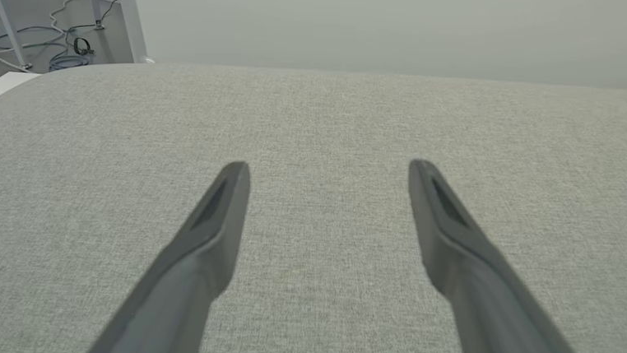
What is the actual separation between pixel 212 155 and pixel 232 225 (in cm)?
23.3

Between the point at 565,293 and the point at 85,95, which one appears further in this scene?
the point at 85,95

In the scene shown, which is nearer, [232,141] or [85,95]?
[232,141]

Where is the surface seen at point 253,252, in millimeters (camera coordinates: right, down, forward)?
(-36, 44, 242)

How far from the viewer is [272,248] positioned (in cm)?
24.4

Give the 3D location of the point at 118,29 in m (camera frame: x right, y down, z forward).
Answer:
(-0.757, -0.573, 1.507)

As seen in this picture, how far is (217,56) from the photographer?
0.712m

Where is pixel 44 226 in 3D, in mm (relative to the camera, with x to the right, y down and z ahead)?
(-170, 32, 253)

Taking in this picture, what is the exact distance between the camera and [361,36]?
65.5 centimetres

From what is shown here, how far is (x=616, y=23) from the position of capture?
58.9 cm

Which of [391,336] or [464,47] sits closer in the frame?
[391,336]

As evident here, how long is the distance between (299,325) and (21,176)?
23.5cm

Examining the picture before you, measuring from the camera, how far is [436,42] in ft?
2.116

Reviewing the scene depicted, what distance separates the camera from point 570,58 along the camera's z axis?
633 millimetres

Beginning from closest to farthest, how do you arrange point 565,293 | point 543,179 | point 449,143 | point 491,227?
point 565,293
point 491,227
point 543,179
point 449,143

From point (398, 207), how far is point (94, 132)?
25.7cm

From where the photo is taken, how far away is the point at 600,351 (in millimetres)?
205

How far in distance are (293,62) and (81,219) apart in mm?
510

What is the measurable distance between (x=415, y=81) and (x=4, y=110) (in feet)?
1.390

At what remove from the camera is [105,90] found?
0.401 metres

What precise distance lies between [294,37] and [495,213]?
0.503m

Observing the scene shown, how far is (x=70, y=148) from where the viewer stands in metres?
0.316

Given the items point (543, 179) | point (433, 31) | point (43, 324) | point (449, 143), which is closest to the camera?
point (43, 324)
